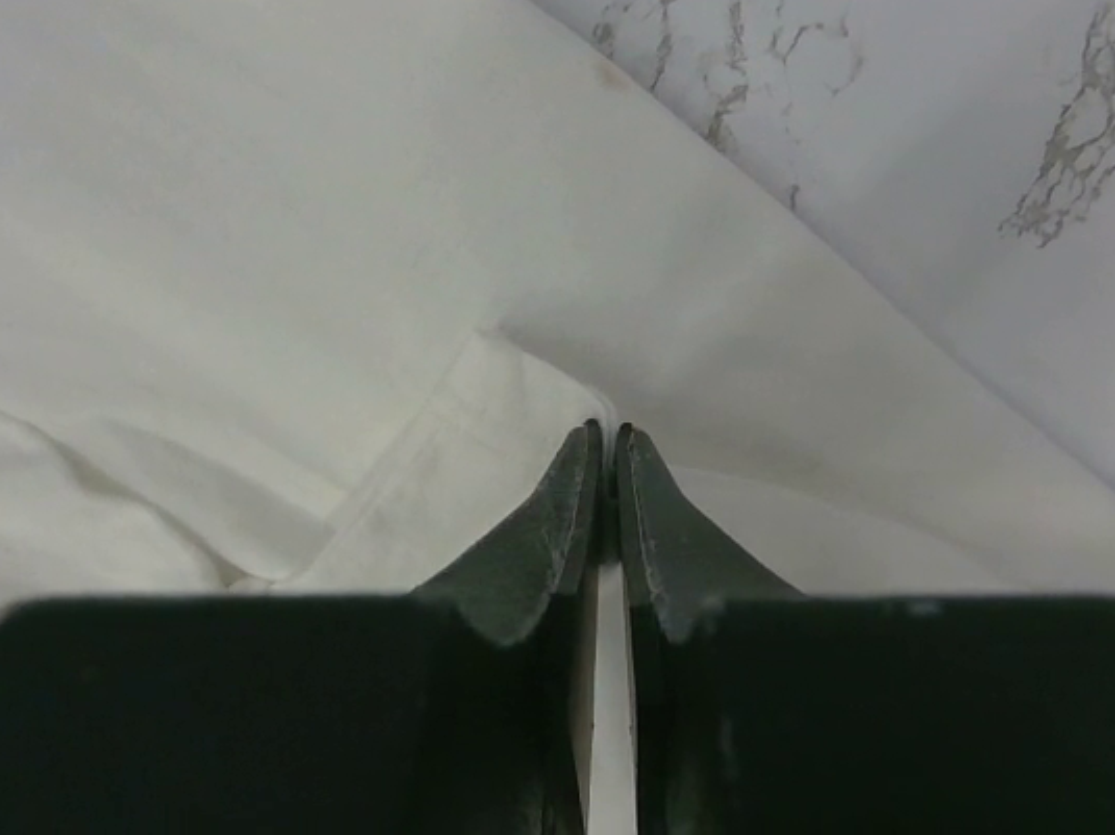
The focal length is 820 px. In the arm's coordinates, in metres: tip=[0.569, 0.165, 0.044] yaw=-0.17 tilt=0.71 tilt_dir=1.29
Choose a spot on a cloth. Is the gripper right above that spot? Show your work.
Cloth: at (278, 157)
Going straight down, the gripper lands at: (602, 427)
Gap right in the image ~ -0.062 m
Gap up in the image ~ 0.054 m
Image right, in the arm's axes = (cos(yaw), sin(yaw)) = (cos(-0.17), sin(-0.17)) = (0.986, -0.169)
Image up, in the arm's axes = (-sin(yaw), cos(yaw)) = (0.169, 0.986)
Move = gap right * image right + gap up * image up = -0.062 * (0.986, -0.169) + 0.054 * (0.169, 0.986) = (-0.052, 0.064) m
Target = tip + move = (0.569, 0.165) + (-0.052, 0.064) = (0.517, 0.229) m
Length of the move = sqrt((-0.052)**2 + 0.064**2) = 0.082 m
Lined up (within 0.02 m)? 0.082 >= 0.02, so no
